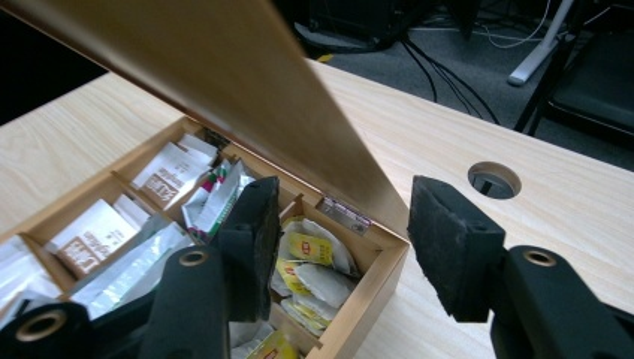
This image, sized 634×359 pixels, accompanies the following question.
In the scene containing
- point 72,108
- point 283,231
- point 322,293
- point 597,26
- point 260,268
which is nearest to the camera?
point 260,268

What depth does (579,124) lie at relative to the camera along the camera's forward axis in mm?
740

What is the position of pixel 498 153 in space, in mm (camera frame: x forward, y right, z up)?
(349, 197, 28)

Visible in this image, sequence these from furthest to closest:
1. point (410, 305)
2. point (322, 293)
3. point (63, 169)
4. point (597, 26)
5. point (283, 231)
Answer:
point (597, 26) → point (63, 169) → point (410, 305) → point (283, 231) → point (322, 293)

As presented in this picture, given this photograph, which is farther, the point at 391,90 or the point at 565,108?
the point at 565,108

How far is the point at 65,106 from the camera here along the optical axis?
45.5cm

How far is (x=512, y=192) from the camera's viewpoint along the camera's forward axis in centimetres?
32.6

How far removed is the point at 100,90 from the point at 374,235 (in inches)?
18.72

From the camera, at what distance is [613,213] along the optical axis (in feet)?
0.961

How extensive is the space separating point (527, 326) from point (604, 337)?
1.0cm

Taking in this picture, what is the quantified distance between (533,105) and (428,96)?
2.118ft

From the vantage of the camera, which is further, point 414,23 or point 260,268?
point 414,23

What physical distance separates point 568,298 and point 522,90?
5.528 feet

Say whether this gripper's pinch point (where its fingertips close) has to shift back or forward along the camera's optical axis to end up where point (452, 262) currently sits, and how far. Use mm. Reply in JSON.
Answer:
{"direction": "back", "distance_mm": 37}

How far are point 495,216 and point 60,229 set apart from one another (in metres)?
0.361

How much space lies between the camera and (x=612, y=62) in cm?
79.8

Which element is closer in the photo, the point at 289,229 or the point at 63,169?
the point at 289,229

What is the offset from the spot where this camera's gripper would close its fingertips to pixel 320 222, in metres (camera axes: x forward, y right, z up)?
(0.115, -0.006, -0.023)

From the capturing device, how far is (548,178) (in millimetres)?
323

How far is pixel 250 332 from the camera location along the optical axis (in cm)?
21.5

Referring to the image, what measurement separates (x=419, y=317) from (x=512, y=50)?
73.03 inches

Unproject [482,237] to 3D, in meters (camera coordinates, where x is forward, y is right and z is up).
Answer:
(0.068, 0.035, -0.012)

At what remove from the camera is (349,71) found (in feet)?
5.314

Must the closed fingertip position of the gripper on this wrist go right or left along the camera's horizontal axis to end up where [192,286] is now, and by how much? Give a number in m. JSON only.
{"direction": "left", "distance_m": 0.031}

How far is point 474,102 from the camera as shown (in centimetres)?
140.0

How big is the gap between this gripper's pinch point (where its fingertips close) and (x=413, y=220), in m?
0.026

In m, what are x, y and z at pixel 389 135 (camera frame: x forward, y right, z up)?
(0.377, 0.085, 0.051)
